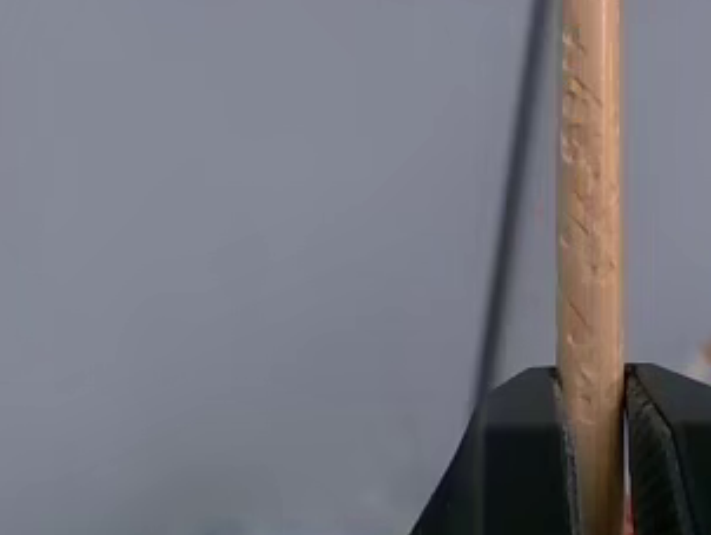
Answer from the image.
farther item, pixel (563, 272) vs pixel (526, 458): Pixel (563, 272).
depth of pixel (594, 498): 8.6 centimetres.
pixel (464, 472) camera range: 7.2 centimetres.
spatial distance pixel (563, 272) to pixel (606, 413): 1.5 centimetres.
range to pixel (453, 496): 7.0 centimetres.
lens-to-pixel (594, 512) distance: 8.5 centimetres.
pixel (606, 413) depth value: 8.7 centimetres.
